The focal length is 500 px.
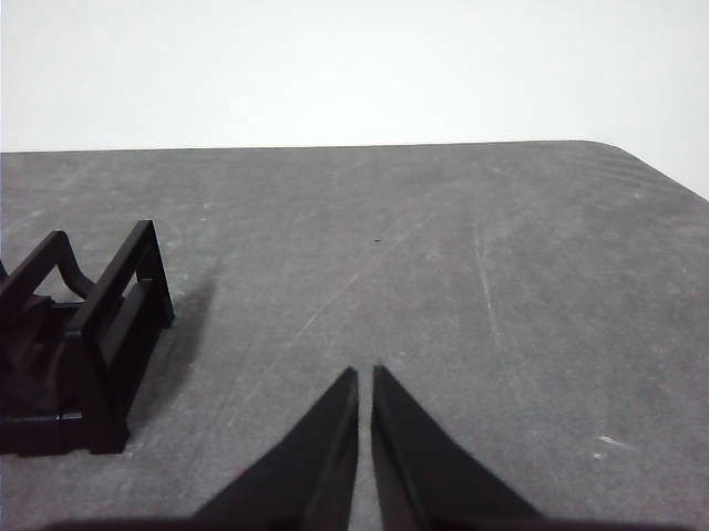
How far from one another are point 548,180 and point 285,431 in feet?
1.54

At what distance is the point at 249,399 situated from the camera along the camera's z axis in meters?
0.29

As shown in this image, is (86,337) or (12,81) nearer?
(86,337)

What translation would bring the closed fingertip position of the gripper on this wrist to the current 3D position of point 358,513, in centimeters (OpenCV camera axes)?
(-0.3, 8.7, 11.0)

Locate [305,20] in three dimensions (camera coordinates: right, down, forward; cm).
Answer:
(-7.3, -30.6, 62.8)

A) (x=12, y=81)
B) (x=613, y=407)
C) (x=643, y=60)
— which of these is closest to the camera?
(x=613, y=407)

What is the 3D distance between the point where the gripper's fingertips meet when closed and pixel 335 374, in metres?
0.19

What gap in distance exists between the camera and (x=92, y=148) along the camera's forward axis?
69.0 cm

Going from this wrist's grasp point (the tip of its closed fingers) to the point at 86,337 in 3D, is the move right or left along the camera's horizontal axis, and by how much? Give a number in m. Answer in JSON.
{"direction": "left", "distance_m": 0.127}

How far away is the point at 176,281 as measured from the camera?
40.3cm

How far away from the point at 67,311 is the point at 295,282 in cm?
15.9

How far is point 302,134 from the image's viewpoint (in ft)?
2.30

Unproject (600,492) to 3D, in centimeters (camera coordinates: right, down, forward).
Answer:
(11.5, 11.1, 24.4)

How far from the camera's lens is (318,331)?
0.35m

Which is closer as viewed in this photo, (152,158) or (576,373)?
(576,373)

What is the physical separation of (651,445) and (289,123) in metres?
0.57

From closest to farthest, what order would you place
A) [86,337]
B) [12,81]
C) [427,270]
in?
[86,337]
[427,270]
[12,81]

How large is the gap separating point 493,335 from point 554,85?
0.49m

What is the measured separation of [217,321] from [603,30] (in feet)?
2.04

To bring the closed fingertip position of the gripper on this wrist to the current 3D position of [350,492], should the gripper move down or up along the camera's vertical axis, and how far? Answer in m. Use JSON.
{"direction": "down", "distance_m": 0.019}

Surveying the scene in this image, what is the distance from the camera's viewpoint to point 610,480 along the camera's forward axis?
249mm

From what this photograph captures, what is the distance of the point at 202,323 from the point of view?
35.5 cm

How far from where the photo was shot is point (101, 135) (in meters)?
0.68

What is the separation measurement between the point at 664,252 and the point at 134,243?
435 millimetres

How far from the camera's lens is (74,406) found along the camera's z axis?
259 millimetres

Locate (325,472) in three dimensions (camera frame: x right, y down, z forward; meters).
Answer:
(-0.006, 0.032, 0.077)
